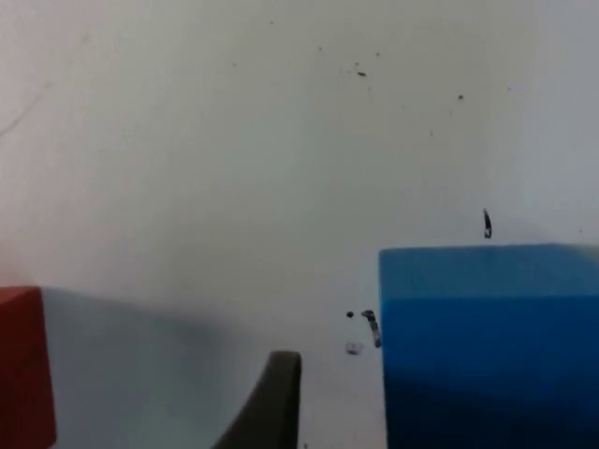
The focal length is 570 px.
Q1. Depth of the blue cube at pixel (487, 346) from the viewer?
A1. About 108 millimeters.

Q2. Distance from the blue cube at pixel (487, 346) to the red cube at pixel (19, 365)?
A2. About 128 millimeters.

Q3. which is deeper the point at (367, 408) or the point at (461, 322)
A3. The point at (367, 408).

